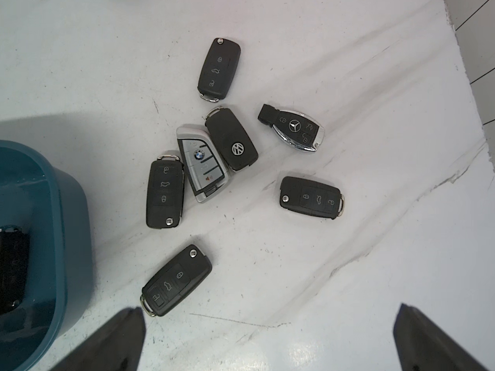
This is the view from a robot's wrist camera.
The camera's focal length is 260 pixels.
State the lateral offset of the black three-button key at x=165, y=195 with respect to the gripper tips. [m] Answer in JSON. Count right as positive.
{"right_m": -0.104}
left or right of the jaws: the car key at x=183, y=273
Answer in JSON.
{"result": "left"}
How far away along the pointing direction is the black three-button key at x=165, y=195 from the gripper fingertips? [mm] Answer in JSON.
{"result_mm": 156}
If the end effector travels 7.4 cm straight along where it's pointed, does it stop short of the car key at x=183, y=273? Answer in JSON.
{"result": true}
